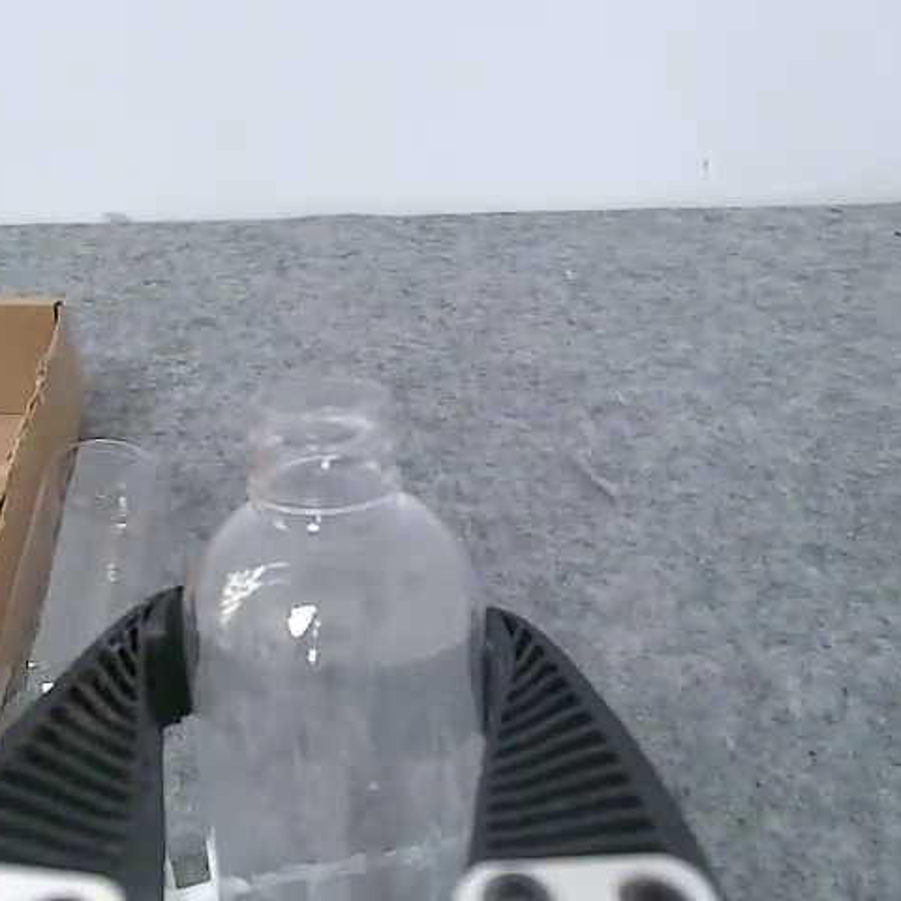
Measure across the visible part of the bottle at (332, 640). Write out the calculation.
True size: about 4.1 cm
Edge pixels: (196, 640), (479, 640)
Size in the image = 479 - 196 = 283 px
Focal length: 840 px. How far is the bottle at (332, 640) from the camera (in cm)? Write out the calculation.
Depth = focal length * true size / size in the image = 840 * 4.1 / 283 = 12.2 cm
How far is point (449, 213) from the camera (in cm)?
49.7
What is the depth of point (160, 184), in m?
0.46
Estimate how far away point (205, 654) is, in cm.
12.3
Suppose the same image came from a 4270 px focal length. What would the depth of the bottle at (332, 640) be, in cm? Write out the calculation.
Depth = focal length * true size / size in the image = 4270 * 4.1 / 283 = 61.9 cm
